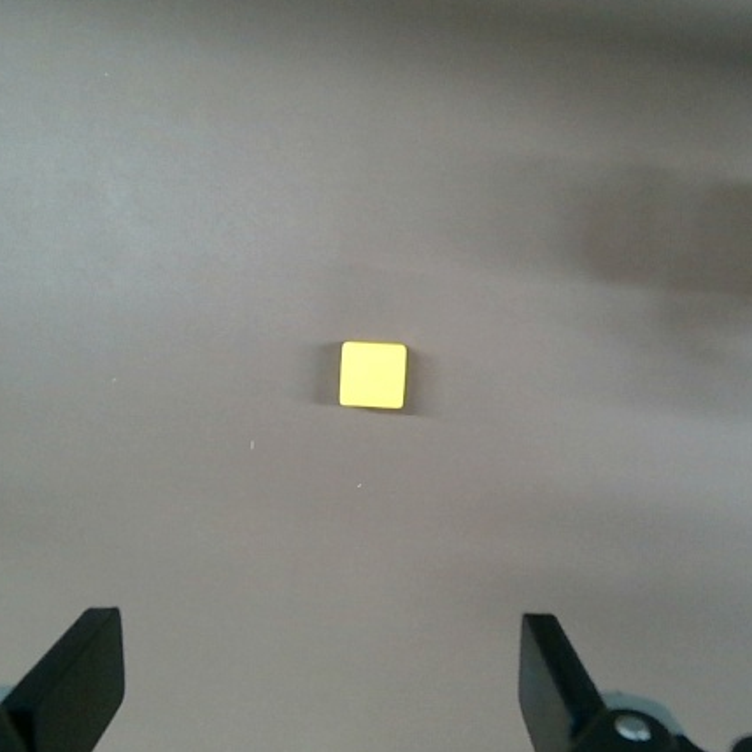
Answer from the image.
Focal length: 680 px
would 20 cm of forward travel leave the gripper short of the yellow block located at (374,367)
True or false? True
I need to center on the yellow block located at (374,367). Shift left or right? From what I can see, right.
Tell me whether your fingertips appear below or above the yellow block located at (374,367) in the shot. In the shot, the fingertips are below the yellow block located at (374,367).
